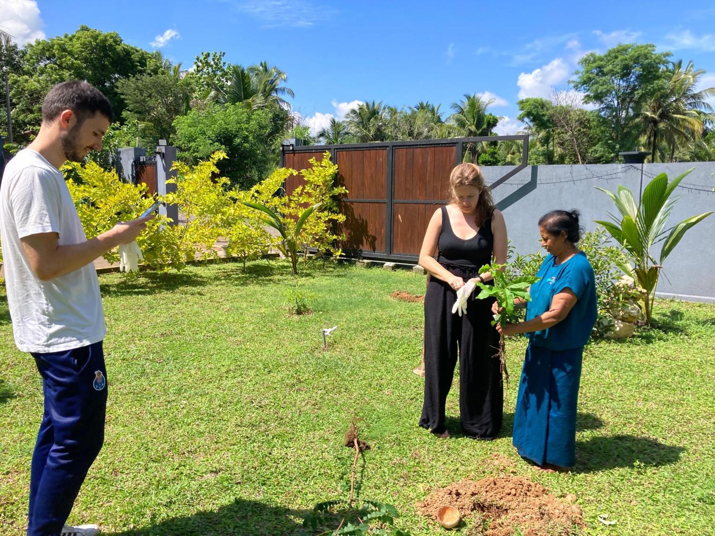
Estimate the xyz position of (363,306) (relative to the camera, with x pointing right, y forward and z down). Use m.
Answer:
(0.08, 7.25, 0.56)

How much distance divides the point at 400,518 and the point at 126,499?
150 centimetres

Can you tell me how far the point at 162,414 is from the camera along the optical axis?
3764mm

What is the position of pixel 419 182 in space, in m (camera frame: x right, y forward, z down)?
(1.26, 10.01, -1.73)

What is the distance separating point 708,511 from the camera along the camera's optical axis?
268 centimetres

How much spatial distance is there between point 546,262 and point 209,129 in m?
18.9

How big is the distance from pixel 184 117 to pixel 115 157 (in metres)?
4.73

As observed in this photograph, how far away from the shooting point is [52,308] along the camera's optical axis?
1.95 meters

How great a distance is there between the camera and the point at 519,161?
3192 centimetres

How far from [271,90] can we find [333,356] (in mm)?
32781

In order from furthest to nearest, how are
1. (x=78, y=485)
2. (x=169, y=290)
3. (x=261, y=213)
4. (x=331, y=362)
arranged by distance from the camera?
1. (x=261, y=213)
2. (x=169, y=290)
3. (x=331, y=362)
4. (x=78, y=485)

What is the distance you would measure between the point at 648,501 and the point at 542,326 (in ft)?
3.68

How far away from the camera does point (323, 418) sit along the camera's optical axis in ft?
12.3

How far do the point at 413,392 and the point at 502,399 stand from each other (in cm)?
93

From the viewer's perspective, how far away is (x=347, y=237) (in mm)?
11203

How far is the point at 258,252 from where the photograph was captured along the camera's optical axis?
9859 mm

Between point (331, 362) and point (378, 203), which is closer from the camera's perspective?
point (331, 362)

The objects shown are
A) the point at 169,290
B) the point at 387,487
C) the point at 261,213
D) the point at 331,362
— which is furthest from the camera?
the point at 261,213

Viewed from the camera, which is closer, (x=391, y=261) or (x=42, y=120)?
(x=42, y=120)

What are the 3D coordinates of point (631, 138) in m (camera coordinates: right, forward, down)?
(20.06, 36.28, -9.52)

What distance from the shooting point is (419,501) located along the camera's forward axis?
2762mm

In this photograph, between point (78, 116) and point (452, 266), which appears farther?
point (452, 266)

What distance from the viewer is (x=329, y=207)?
10.9 m
